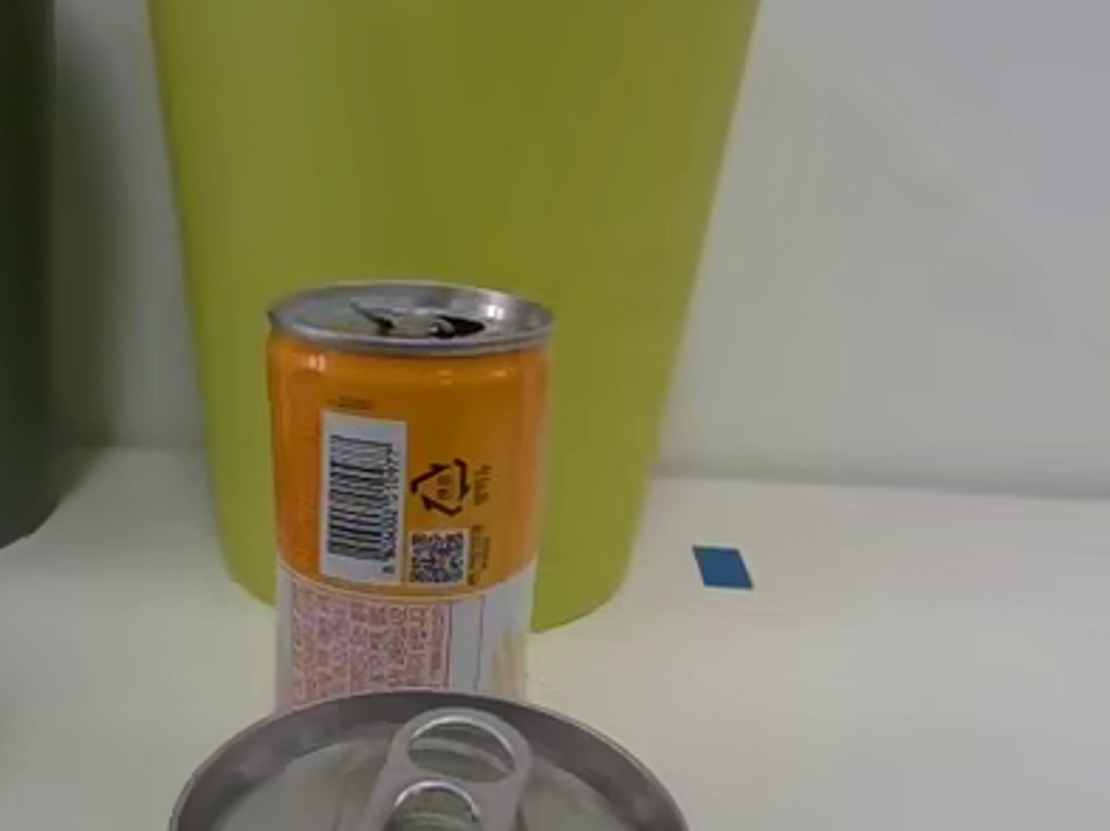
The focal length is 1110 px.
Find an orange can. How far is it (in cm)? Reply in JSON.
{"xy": [405, 459], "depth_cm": 18.5}
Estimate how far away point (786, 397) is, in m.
0.506
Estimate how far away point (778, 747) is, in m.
0.322
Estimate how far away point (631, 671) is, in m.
0.358
